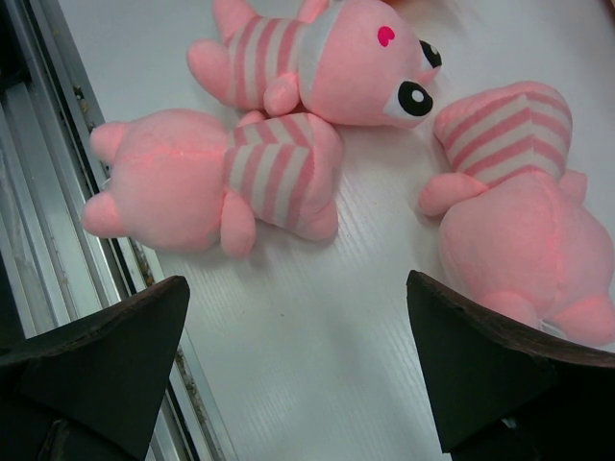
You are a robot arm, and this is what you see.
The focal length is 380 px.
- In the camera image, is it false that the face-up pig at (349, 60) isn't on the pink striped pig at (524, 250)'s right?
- no
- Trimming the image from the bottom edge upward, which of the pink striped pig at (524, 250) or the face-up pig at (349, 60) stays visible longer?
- the face-up pig
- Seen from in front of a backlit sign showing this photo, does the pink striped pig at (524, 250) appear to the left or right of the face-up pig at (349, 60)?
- right
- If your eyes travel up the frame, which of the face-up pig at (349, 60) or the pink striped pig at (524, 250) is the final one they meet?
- the face-up pig
